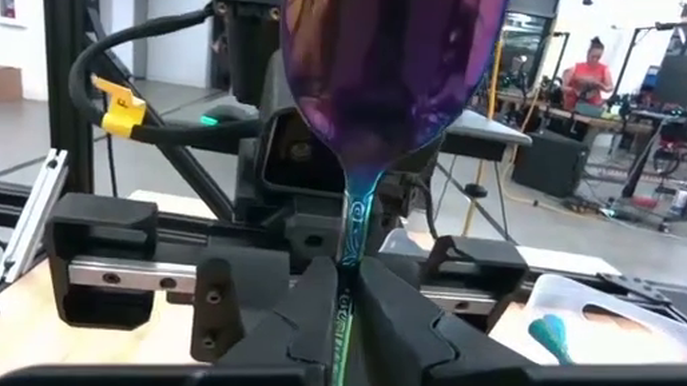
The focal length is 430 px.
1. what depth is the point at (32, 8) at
373.2 centimetres.
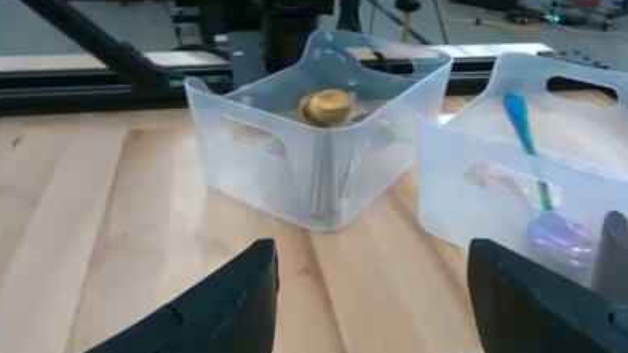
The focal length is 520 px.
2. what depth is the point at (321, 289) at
30.4 centimetres.
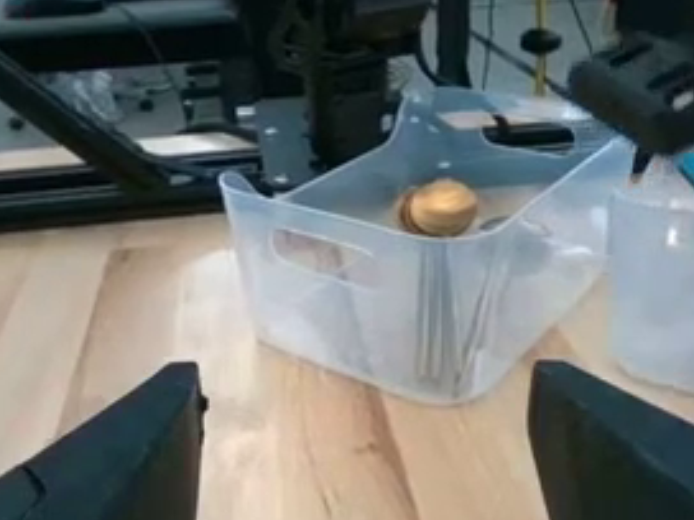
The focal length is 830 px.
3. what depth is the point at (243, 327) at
41.4 centimetres.
